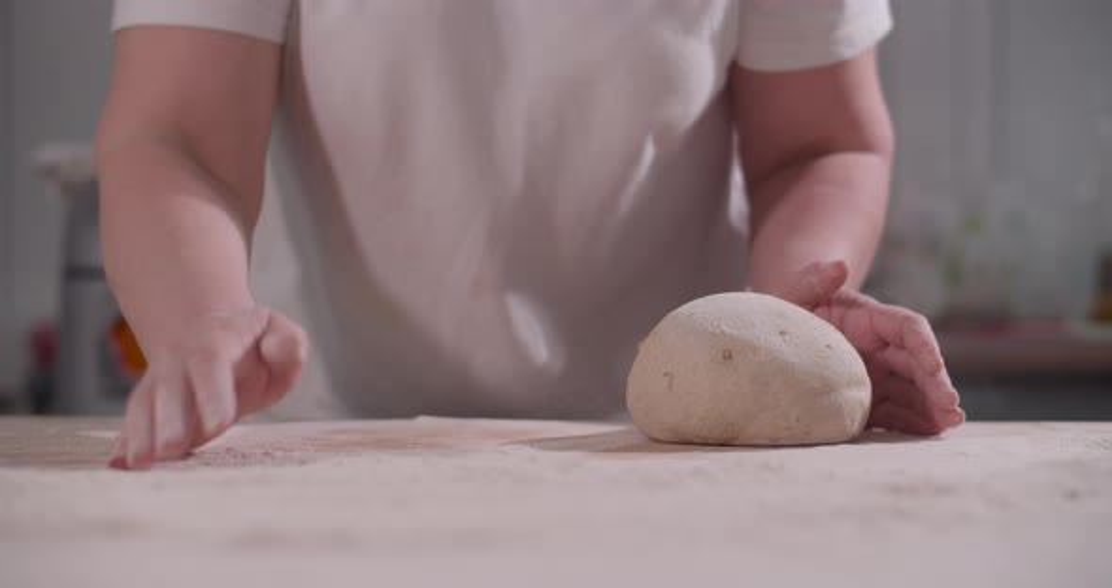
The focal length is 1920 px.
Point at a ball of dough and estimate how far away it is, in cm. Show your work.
Position in the image: (747, 375)
Endpoints: (630, 370), (867, 381)
Apparent span = sqrt((867 - 630)^2 + (381 - 370)^2) = 237 px
True span: about 18.5 cm
Depth = focal length * true span / apparent span = 1920 * 18.5 / 237 = 149.9 cm
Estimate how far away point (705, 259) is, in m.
1.937
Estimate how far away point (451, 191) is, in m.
1.789
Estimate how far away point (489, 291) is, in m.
1.814
